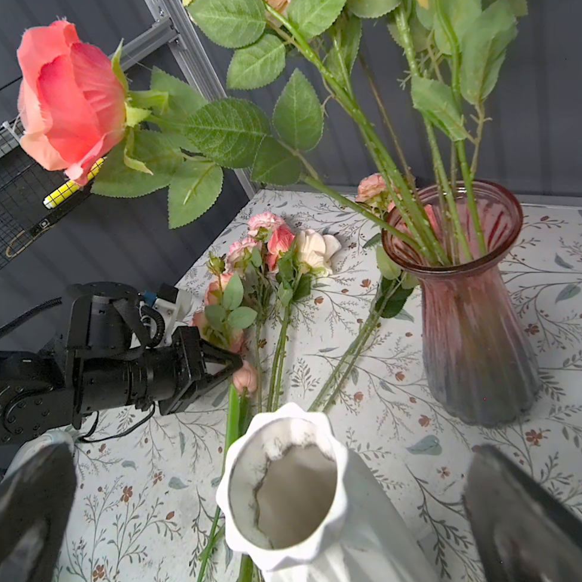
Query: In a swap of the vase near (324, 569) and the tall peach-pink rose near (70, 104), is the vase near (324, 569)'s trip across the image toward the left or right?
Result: Left.
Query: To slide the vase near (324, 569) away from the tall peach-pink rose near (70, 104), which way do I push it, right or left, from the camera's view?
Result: Right.
